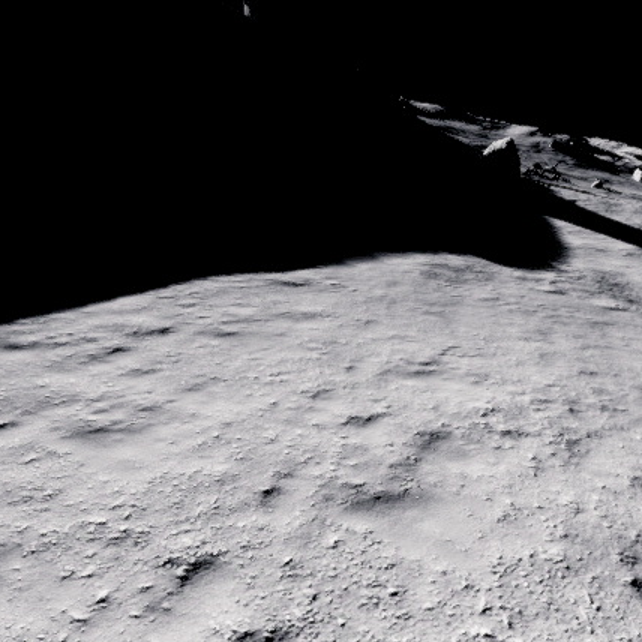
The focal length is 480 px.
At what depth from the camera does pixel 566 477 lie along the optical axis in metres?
6.45

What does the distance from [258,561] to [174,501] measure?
1.41 metres

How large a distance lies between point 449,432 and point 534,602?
126 inches

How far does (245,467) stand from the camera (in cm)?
629

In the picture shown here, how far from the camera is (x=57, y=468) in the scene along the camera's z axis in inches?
239

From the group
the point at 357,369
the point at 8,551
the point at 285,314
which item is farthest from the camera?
the point at 285,314

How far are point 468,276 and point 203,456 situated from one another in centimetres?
1404

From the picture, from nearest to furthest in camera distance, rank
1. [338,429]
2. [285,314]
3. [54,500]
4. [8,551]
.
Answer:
[8,551]
[54,500]
[338,429]
[285,314]

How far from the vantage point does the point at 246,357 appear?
9.64m

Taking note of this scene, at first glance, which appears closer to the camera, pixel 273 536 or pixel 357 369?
pixel 273 536

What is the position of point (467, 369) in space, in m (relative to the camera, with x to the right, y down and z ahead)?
(3.06, 1.06, 9.90)

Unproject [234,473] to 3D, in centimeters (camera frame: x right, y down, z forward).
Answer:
(-113, 202, 615)

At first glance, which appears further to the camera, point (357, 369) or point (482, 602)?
point (357, 369)

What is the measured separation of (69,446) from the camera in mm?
6542

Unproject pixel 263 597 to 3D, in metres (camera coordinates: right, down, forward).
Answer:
(-0.55, 2.66, 4.35)

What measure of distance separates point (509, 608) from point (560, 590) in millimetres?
656

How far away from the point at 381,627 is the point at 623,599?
2518 millimetres

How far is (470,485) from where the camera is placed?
20.3 ft

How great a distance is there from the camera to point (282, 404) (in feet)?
26.2

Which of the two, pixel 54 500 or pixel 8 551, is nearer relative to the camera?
pixel 8 551

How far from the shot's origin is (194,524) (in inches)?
206

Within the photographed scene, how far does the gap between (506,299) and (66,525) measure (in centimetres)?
1411

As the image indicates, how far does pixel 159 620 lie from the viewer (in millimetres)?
4074
